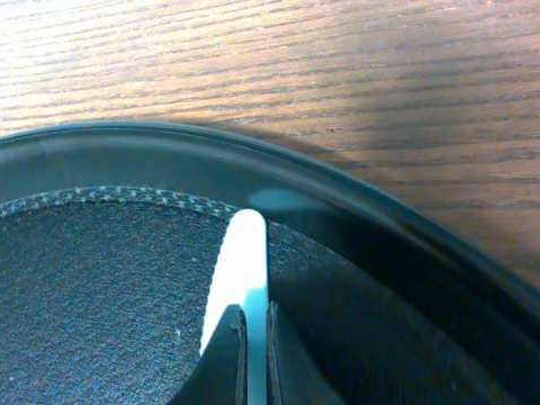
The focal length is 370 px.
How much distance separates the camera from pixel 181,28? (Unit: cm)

16.3 centimetres

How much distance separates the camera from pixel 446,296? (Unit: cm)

9.6 centimetres

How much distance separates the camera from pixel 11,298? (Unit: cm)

12.7 centimetres

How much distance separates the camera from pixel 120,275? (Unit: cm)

12.2 centimetres

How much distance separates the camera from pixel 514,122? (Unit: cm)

11.3 centimetres

